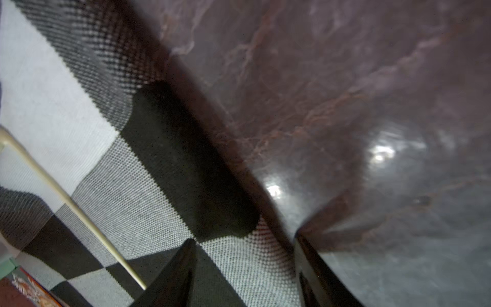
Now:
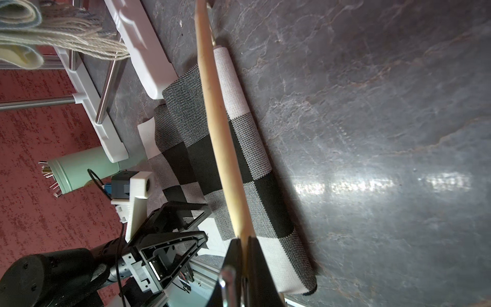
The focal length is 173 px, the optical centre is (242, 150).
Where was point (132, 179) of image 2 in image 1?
moved
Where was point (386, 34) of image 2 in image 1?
[244, 93]
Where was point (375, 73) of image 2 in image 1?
[250, 151]
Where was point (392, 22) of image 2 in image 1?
[247, 74]
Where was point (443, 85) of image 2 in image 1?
[346, 166]
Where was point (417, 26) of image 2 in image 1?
[284, 78]
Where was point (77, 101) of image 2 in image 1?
out of view
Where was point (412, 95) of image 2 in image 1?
[309, 181]
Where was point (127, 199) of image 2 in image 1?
moved
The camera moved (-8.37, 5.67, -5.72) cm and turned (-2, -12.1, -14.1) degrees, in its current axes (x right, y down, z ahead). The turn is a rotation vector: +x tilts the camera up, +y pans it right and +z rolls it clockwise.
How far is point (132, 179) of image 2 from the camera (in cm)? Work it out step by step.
Match in image 1: it moved, so can't triangulate
Depth by eye ≈ 23.6 cm
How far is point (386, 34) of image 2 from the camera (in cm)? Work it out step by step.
Match in image 1: (244, 93)
Lens distortion: small, but non-square pixels can throw off triangulation
Depth by eye ≈ 12.6 cm
